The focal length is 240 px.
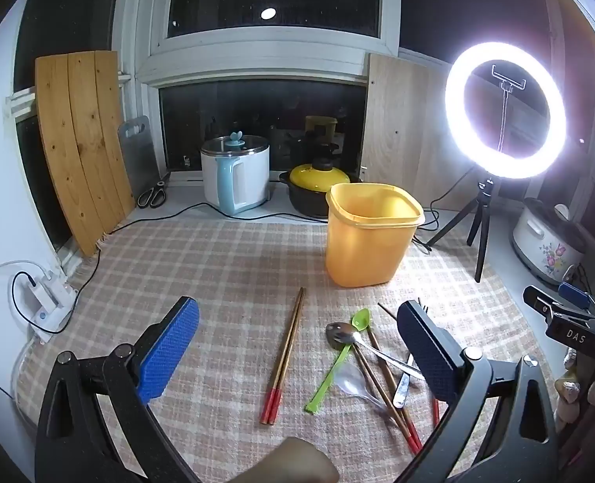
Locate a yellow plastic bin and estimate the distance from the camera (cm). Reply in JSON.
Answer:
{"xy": [367, 236], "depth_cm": 31.9}

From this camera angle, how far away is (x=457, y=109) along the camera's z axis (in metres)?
0.326

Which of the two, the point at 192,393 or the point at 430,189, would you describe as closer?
the point at 192,393

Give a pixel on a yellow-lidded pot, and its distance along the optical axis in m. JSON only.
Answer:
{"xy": [318, 184], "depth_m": 0.517}

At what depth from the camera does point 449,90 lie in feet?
1.038

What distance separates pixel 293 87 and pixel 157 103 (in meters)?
0.415

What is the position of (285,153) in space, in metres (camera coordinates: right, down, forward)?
(-0.036, -0.265, 0.700)

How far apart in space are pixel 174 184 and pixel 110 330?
532 mm

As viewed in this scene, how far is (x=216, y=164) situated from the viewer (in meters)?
0.477

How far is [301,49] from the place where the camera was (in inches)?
18.21

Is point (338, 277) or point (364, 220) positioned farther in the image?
point (338, 277)

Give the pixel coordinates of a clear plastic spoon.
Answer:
[354,379]

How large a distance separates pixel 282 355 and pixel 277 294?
10.9cm

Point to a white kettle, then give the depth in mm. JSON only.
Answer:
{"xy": [236, 177], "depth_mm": 500}

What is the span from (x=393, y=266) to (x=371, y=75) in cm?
46.4

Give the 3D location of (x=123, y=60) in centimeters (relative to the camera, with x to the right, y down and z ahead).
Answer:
(-48.4, -49.6, 39.1)

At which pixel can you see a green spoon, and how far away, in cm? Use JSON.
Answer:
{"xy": [340, 359], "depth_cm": 28.5}

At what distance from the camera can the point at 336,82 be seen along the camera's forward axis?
22.25 inches

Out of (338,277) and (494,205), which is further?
(494,205)

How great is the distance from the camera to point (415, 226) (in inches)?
12.45

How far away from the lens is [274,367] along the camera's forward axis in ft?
0.912

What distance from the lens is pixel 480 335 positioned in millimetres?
303

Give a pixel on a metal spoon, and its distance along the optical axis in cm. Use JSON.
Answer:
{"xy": [340, 334], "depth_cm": 31.8}
